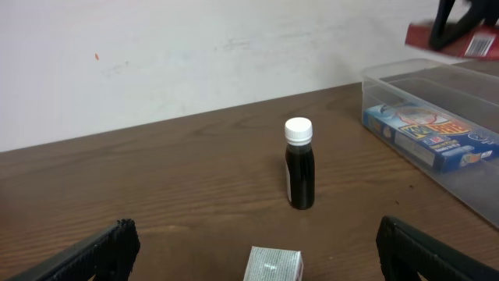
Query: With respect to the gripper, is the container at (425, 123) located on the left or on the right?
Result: Right, that's it.
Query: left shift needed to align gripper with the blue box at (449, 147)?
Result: no
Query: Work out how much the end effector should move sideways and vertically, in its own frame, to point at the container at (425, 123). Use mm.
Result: It's 221 millimeters right and 49 millimeters down.
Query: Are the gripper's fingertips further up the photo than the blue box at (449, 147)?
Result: No.
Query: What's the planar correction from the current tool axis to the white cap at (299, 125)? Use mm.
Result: Go 52 millimeters right and 34 millimeters down.
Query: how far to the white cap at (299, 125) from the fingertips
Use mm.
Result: Approximately 195 millimeters.
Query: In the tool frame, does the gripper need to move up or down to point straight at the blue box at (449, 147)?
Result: Move down.
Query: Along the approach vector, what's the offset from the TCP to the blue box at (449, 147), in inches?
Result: Looks like 7.3 inches.
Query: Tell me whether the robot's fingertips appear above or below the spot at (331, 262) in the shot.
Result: In the shot, the robot's fingertips are above the spot at (331, 262).
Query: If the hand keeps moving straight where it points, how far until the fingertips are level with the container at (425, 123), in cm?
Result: Still 22.6 centimeters.
